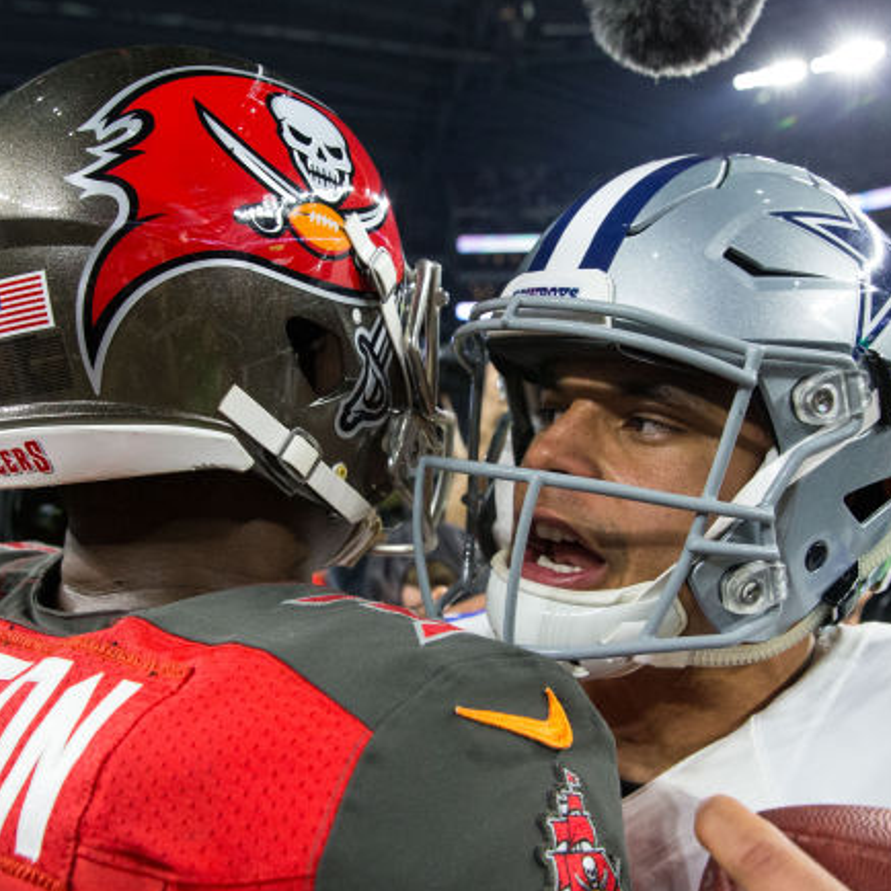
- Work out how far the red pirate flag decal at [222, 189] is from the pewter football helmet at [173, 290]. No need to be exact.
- ~3 inches
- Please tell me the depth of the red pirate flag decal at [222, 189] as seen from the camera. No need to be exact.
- ~29 inches
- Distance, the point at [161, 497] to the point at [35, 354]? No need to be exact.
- ~4 inches
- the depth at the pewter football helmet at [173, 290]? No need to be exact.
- ~29 inches
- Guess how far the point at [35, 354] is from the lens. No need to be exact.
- ~28 inches
